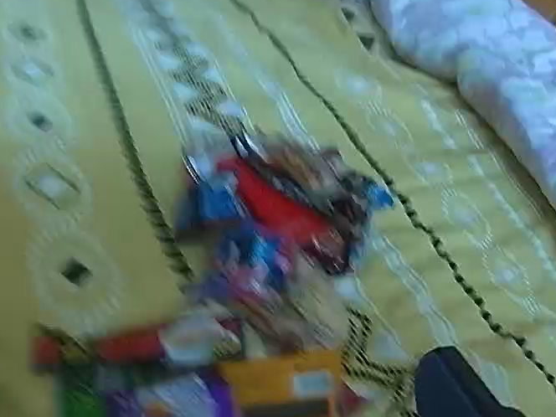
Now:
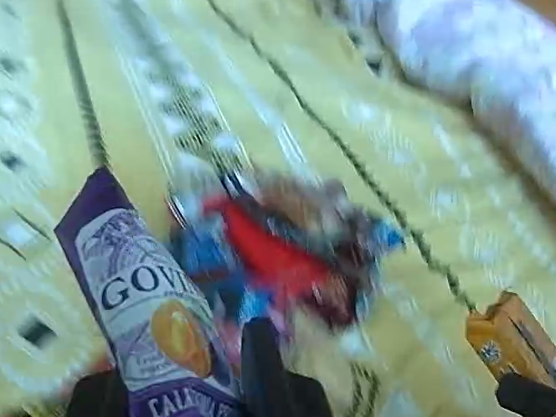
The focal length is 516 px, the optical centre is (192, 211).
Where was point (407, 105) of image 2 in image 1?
[397, 80]
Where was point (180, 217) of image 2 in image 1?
[194, 173]
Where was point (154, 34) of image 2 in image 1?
[161, 6]
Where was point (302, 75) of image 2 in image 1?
[299, 48]
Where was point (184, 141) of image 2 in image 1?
[194, 106]
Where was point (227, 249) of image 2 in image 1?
[239, 202]
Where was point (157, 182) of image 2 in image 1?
[171, 143]
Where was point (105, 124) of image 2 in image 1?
[121, 89]
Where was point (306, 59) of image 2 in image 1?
[303, 34]
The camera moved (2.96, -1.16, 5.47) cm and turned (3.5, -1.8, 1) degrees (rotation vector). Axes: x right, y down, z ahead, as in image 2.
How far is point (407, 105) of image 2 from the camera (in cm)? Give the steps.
Same point in image 1: (397, 80)
Lens distortion: too large to triangulate
Depth by eye ≈ 78.1 cm
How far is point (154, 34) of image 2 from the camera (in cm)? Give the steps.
Same point in image 1: (161, 6)
Lens distortion: too large to triangulate
Depth by eye ≈ 81.3 cm
